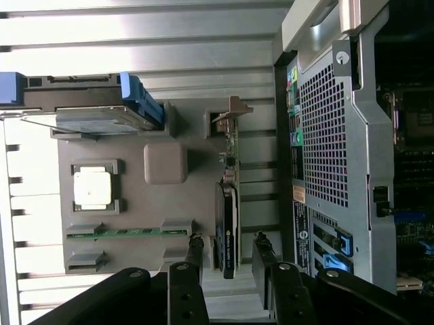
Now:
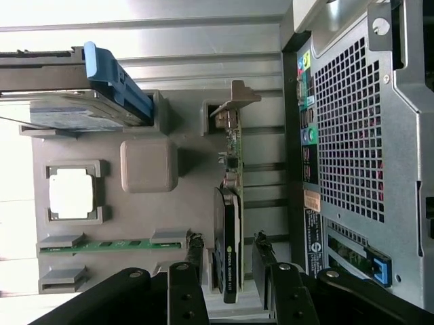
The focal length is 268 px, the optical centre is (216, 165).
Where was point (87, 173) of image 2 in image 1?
[106, 171]
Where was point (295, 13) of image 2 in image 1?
[283, 36]
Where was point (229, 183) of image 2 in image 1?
[228, 179]
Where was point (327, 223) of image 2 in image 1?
[312, 213]
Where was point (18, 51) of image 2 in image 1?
[69, 77]
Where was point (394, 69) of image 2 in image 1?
[353, 90]
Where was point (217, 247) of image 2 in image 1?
[218, 233]
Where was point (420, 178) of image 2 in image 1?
[369, 172]
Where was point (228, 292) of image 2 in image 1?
[227, 269]
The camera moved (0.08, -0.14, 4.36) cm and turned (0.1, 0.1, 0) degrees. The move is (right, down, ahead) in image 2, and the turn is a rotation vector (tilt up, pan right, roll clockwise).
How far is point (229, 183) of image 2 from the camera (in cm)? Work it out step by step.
Same point in image 1: (228, 179)
Lens distortion: small
Without the rotation = (228, 179) rotated by (-0.1, -0.1, 0) degrees = (228, 179)
Shift in y = 179 - 183 = -4 px, too small to triangulate
Depth ≈ 21.7 cm
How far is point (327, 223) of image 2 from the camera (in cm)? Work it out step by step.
Same point in image 1: (312, 213)
Lens distortion: small
Without the rotation = (312, 213) rotated by (-0.1, -0.1, 0) degrees = (312, 213)
Shift in x = 312 - 327 = -15 px
Pixels from centre = 312 - 216 = 96 px
Depth = (focal length · move right - pixels from centre · move ahead) / shift = (268 · 0.08 - 96 · 4.36) / (-15) = (21.44 - 418.56) / (-15) = -397.12 / (-15) = 26.5 cm
